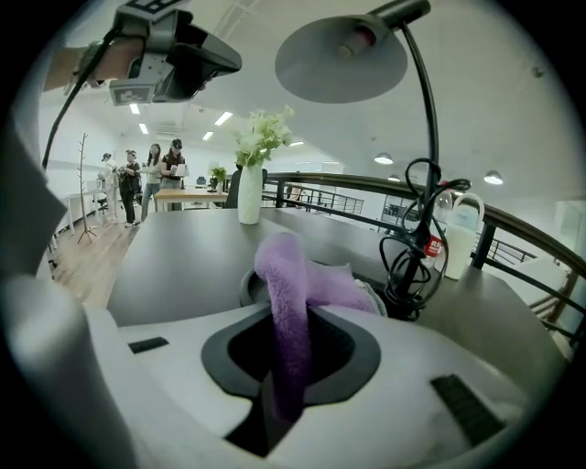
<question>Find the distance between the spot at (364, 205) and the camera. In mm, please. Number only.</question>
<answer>7383</answer>
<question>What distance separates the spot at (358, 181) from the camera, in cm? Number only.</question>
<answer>71.5</answer>
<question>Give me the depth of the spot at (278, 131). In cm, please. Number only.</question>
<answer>29.3</answer>
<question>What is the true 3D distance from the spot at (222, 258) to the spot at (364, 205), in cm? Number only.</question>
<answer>844.0</answer>
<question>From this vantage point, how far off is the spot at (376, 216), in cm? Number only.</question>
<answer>714.6</answer>
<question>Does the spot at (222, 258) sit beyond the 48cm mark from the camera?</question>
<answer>no</answer>
